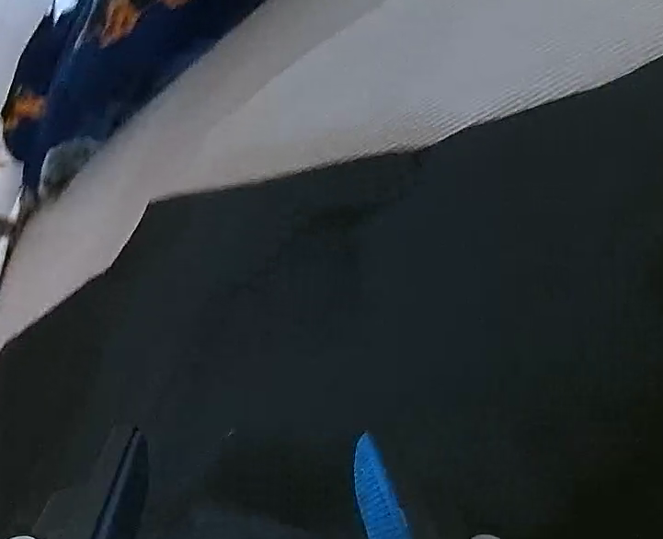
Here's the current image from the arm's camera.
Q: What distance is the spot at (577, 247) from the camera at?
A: 17.8 centimetres
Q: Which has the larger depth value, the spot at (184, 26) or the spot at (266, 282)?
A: the spot at (184, 26)
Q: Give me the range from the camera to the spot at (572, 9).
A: 23.8 centimetres
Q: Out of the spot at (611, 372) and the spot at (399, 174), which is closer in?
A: the spot at (611, 372)
